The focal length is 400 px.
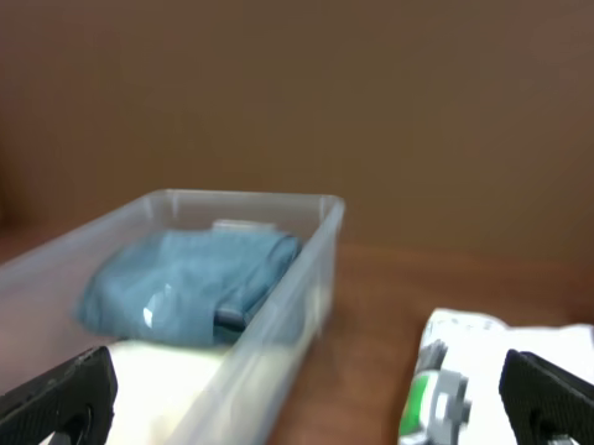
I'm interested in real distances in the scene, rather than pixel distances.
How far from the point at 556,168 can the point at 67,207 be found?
3.037 feet

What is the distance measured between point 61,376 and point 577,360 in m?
0.400

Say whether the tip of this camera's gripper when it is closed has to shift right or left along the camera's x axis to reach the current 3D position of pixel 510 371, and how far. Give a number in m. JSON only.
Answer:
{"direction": "right", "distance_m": 0.045}

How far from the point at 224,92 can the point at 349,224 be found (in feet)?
0.965

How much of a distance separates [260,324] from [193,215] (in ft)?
0.965

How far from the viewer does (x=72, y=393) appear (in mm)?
80

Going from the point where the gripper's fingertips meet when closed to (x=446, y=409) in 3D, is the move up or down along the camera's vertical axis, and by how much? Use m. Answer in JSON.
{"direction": "down", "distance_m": 0.110}

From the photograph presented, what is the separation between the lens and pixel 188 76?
0.660 metres

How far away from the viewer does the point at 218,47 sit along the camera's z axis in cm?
62.1

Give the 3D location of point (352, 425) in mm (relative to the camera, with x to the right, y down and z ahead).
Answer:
(47, 174, 339)

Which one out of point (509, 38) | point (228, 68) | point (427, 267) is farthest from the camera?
point (228, 68)

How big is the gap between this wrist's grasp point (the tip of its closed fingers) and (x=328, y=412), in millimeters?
295

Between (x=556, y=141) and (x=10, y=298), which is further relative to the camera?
(x=556, y=141)

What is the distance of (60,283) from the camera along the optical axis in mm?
423

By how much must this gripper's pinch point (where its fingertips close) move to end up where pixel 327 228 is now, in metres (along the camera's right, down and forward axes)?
(0.026, -0.029, 0.312)

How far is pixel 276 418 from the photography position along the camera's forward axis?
35.5cm

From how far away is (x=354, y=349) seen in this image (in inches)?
16.95

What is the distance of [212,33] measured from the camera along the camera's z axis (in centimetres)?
61.6

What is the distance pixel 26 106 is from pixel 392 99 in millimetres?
719

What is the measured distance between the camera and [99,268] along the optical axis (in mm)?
462

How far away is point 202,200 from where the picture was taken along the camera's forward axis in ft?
1.699

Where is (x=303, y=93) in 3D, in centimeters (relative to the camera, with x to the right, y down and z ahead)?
(1.1, -19.4, 60.2)

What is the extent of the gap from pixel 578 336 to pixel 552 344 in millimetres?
27

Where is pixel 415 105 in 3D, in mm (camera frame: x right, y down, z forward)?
(166, -164, 553)

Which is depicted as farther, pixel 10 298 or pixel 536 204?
pixel 536 204

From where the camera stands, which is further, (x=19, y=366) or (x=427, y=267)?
(x=427, y=267)

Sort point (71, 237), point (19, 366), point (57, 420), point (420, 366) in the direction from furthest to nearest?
1. point (71, 237)
2. point (19, 366)
3. point (420, 366)
4. point (57, 420)
